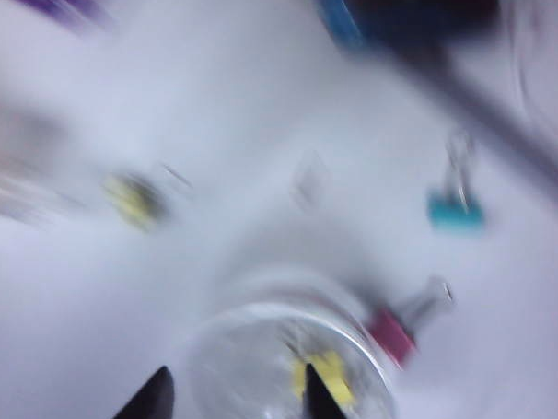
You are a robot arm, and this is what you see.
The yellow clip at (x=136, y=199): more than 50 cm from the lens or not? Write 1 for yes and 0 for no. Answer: 0
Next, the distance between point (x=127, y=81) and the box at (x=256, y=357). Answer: 17.4 cm
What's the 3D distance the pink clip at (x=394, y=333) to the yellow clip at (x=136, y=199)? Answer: 16.2 cm
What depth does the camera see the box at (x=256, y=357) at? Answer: 23.3 cm
